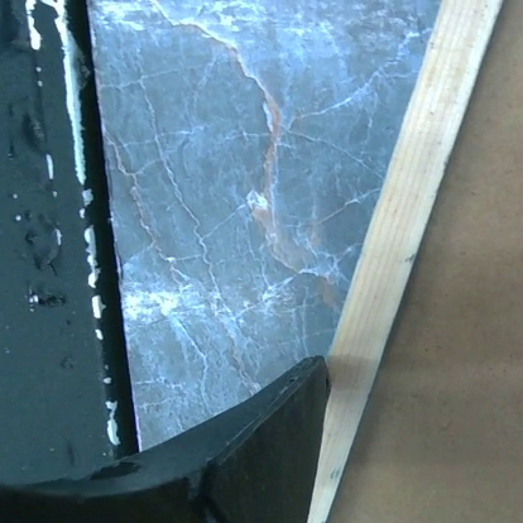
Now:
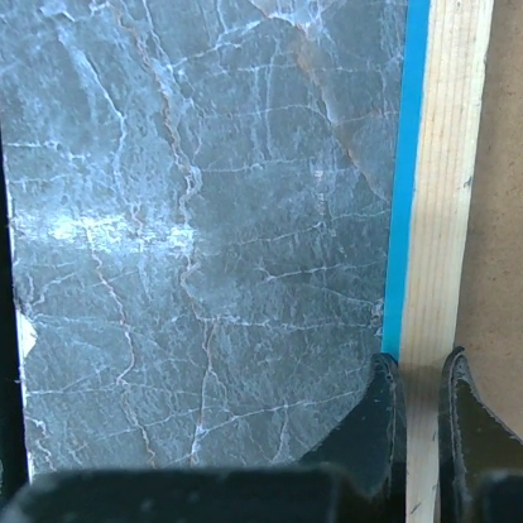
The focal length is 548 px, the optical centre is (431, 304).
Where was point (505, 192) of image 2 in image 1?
[503, 377]
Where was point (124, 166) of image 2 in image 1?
[208, 388]
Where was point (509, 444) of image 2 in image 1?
on the gripper
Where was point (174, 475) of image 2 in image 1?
on the gripper
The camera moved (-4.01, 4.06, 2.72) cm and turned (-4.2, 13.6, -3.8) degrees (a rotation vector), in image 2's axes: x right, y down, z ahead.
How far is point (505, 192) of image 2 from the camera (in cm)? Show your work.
Same point in image 1: (503, 377)
Lens distortion: small
Without the rotation = (503, 377) rotated by (4.2, -13.6, 3.8) degrees = (369, 336)
Disparity in y = 336 - 192 = 144 px
Pixels from centre = 336 - 304 = 32 px
Depth = (focal length × move down - pixels from centre × move ahead) / disparity = (548 × 4.06 - 32 × 2.72) / 144 = (2224.88 - 87.04) / 144 = 2137.84 / 144 = 14.8 cm
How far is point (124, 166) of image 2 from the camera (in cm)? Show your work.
Same point in image 1: (208, 388)
Lens distortion: small
Without the rotation = (208, 388) rotated by (4.2, -13.6, 3.8) degrees = (35, 334)
Disparity in y = 334 - 166 = 168 px
Pixels from centre = 334 - 304 = 30 px
Depth = (focal length × move down - pixels from centre × move ahead) / disparity = (548 × 4.06 - 30 × 2.72) / 168 = (2224.88 - 81.6) / 168 = 2143.28 / 168 = 12.8 cm
